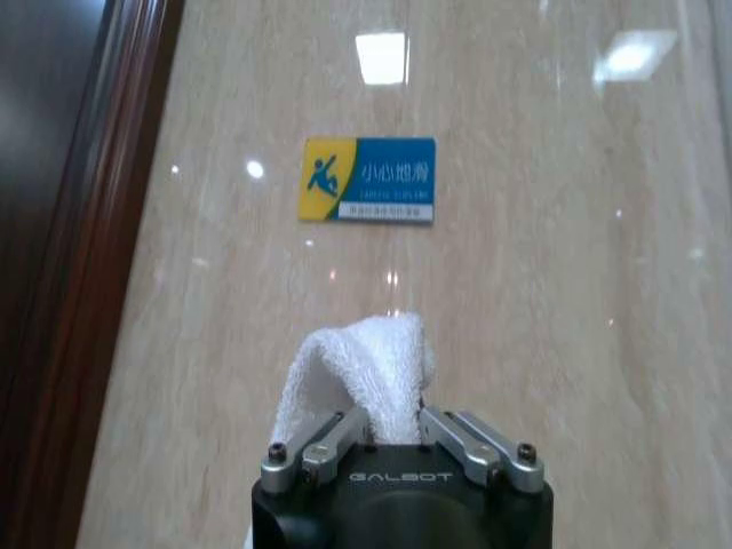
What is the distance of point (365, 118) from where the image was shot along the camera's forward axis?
33.3cm

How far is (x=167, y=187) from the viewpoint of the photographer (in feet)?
1.15

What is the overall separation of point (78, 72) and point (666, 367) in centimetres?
59.1

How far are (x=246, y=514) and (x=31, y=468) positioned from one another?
0.18 meters

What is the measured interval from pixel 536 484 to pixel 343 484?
2.51 inches

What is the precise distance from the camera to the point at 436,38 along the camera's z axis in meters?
0.34

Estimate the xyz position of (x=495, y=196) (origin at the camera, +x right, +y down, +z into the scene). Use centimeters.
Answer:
(10.1, -5.2, 29.8)

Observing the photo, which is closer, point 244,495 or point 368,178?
point 244,495

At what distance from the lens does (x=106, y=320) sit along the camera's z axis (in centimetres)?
31.5

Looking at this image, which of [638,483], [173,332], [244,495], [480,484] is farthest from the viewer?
[173,332]

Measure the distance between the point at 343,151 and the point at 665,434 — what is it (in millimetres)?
285

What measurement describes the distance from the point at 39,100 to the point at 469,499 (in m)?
0.53

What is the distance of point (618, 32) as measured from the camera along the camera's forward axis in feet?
1.04

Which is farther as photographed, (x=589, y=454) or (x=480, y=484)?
(x=589, y=454)

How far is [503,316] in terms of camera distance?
0.909 ft

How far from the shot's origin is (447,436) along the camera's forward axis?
147mm

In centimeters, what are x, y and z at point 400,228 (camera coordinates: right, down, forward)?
(2.5, -3.3, 30.4)

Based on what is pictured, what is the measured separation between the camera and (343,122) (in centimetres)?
33.5

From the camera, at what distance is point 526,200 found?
0.29 metres

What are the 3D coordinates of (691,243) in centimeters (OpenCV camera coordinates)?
(23.2, -2.1, 26.6)

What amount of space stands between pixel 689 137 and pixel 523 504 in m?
0.30

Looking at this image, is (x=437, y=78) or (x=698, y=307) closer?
(x=698, y=307)

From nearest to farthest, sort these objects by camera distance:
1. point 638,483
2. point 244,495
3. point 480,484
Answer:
1. point 480,484
2. point 638,483
3. point 244,495
